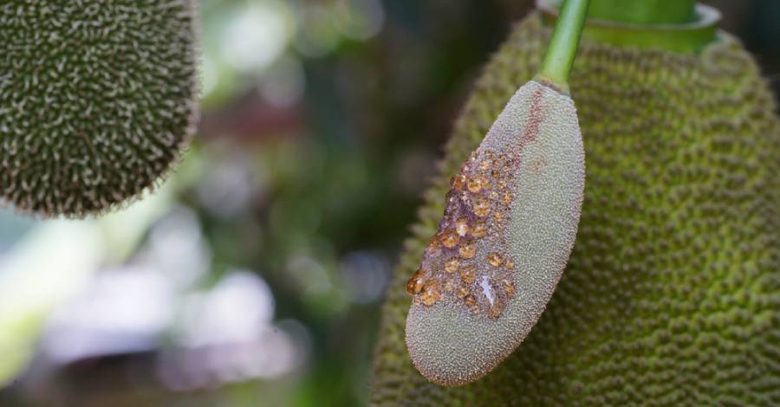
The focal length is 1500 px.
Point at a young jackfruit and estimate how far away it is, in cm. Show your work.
Location: (499, 239)
Opposite edges: (439, 382), (559, 93)
Apparent size = √((559 - 439)² + (382 - 93)²) = 313 px
Actual size ≈ 8.8 cm
Distance = focal length × actual size / apparent size = 1500 × 8.8 / 313 = 42.2 cm
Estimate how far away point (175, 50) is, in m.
0.536
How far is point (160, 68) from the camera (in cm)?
52.8
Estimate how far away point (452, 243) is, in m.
0.424
